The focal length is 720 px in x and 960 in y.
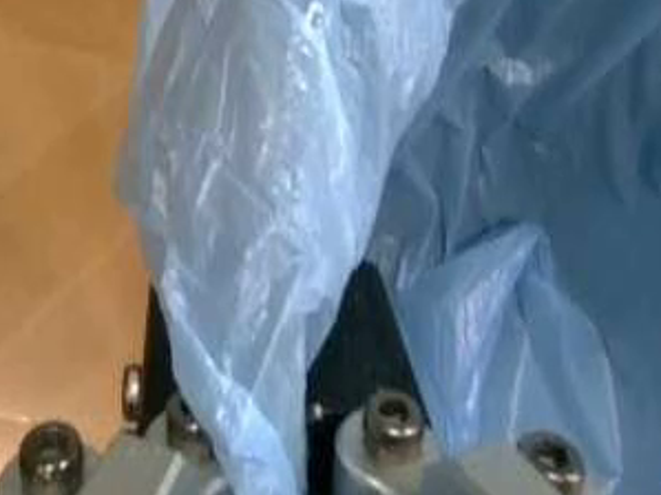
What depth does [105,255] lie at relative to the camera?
87.7cm

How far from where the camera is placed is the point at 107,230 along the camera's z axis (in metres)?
0.888

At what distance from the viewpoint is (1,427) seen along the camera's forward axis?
2.541ft

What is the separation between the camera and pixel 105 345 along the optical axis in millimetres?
843

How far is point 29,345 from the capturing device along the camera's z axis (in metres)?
0.813
